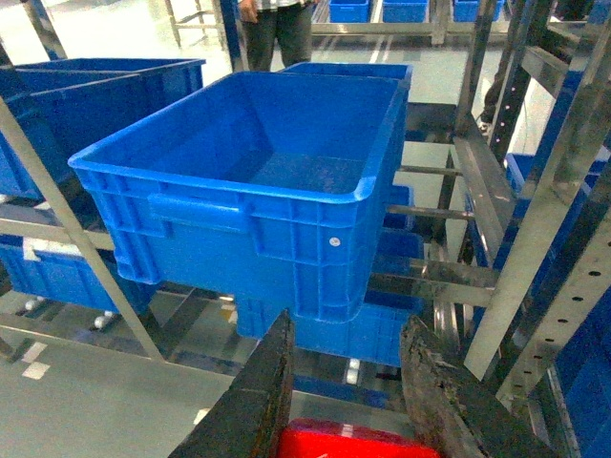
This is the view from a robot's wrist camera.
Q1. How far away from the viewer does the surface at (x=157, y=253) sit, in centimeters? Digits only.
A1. 44.9

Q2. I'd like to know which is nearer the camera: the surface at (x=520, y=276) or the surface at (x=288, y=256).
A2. surface at (x=288, y=256)

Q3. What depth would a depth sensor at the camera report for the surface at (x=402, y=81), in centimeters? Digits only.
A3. 67.8

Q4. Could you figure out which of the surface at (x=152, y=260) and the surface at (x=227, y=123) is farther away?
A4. surface at (x=227, y=123)

